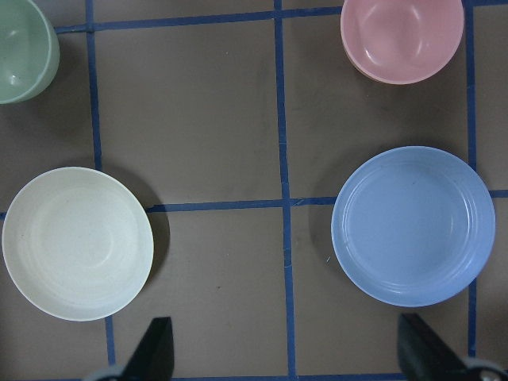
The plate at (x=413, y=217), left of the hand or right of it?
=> right
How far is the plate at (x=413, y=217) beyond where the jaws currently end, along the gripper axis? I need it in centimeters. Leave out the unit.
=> 31.7
